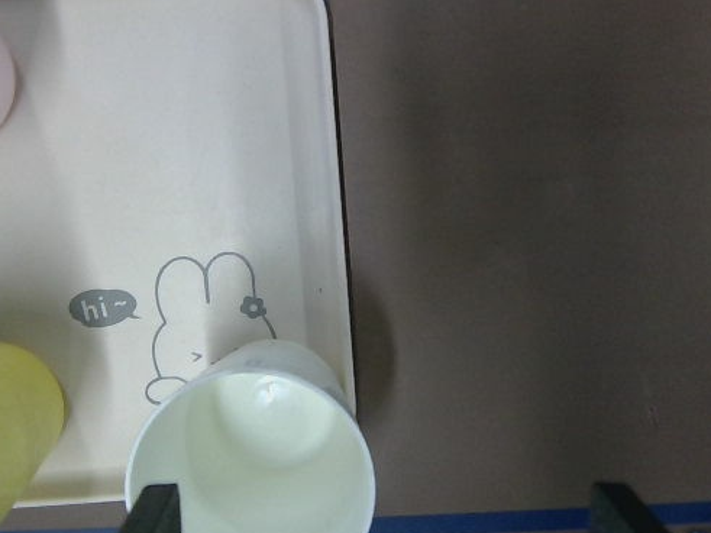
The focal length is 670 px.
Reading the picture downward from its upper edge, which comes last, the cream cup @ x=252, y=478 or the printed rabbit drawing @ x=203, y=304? the cream cup
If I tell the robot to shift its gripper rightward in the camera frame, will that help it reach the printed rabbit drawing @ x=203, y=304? no
